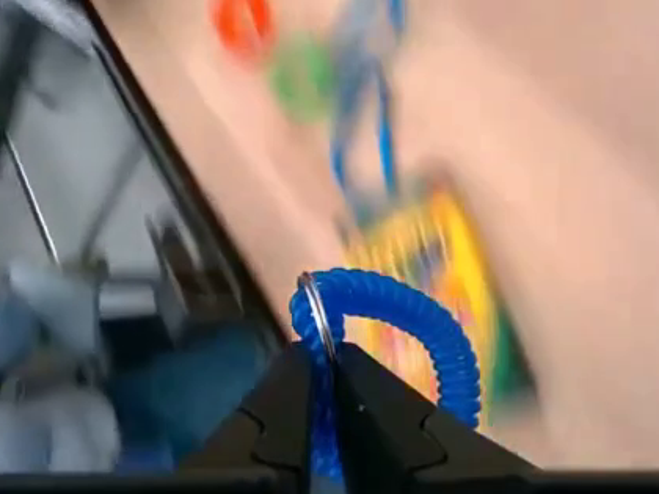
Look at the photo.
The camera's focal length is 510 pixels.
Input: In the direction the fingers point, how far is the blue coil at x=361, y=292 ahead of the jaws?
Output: Around 0.5 cm
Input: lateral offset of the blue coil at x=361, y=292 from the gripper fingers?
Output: 0.7 cm right
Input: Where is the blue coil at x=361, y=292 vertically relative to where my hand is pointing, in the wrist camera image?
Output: 1.5 cm up
